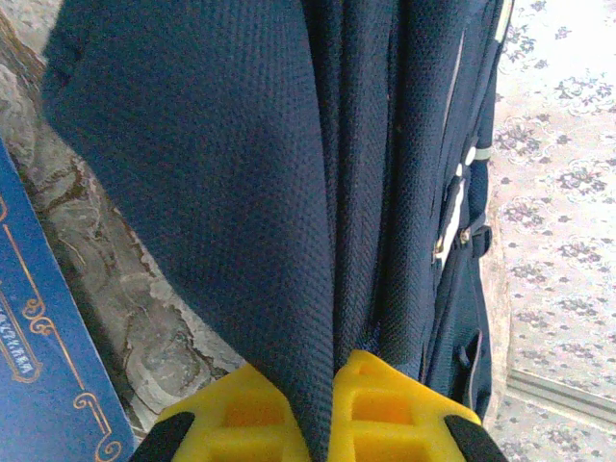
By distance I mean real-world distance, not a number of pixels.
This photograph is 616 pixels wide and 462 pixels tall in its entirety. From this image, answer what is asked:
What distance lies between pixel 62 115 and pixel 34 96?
0.285 feet

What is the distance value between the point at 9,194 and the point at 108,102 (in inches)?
3.25

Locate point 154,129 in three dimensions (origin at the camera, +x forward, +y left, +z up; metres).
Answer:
(0.061, 0.026, 0.017)

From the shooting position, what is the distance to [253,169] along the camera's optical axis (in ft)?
0.206

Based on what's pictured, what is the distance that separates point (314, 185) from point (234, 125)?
0.017 metres

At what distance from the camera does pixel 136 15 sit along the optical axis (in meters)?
0.058

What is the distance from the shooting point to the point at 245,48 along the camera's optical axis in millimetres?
60

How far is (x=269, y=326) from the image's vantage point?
65mm

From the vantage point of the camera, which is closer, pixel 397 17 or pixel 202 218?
pixel 202 218

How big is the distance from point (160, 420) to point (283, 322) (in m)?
0.025

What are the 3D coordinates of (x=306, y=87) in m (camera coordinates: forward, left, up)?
(0.067, 0.001, 0.026)

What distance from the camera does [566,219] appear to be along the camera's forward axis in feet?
1.586

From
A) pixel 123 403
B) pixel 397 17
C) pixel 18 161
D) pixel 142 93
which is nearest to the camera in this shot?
pixel 142 93

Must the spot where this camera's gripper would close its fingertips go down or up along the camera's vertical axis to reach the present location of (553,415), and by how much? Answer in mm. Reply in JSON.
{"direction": "down", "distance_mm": 311}

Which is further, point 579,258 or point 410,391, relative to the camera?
point 579,258

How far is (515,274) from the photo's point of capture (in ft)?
1.956

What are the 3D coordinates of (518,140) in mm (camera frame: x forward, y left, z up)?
(450, -247, 110)

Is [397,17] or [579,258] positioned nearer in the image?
[397,17]

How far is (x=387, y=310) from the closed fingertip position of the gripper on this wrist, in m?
0.024

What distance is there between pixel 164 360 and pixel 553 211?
0.500m

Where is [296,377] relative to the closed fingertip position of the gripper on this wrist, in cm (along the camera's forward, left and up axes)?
(-2.9, 0.4, 1.0)

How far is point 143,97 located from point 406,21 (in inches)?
2.46

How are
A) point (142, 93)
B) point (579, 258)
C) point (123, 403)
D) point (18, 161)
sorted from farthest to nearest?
point (579, 258) → point (123, 403) → point (18, 161) → point (142, 93)

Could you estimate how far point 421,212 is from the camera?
0.316ft

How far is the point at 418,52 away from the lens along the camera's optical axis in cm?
8.8

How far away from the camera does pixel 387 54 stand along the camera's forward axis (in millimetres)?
88

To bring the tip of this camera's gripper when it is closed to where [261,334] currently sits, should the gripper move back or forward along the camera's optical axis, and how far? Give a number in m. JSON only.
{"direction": "back", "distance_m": 0.028}
